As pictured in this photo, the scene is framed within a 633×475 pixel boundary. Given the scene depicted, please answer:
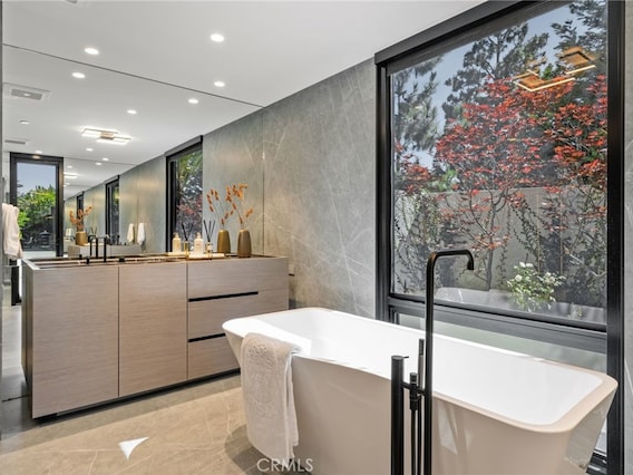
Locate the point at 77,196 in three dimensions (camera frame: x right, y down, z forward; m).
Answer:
(-1.79, -0.30, 2.91)

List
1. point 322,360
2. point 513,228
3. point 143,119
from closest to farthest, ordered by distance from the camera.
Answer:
point 322,360, point 513,228, point 143,119

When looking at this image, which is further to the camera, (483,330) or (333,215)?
(333,215)

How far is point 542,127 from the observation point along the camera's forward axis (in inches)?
85.6

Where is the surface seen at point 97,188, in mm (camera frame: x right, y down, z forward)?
(-1696, -375, 3014)

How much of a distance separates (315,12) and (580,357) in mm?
2443

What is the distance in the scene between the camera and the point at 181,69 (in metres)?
3.11

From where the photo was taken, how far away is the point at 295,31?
2.60 meters

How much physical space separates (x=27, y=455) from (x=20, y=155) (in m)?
1.85

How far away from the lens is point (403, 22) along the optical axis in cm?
256

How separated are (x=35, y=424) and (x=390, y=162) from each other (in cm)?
303

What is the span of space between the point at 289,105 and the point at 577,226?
9.04 feet

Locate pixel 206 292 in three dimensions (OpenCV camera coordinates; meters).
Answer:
(-0.90, 0.45, 3.22)

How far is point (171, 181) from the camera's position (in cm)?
349

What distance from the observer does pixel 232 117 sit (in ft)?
12.7

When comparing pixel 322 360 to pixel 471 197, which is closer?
pixel 322 360

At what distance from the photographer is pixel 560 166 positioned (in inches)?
83.0

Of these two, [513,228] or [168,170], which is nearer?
[513,228]

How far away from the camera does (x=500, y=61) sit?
2380mm

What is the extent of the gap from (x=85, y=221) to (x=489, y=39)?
306cm

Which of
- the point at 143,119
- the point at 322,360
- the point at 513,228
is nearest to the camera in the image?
the point at 322,360

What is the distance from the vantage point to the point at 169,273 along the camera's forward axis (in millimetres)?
3021

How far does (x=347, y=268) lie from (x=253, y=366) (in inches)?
58.3
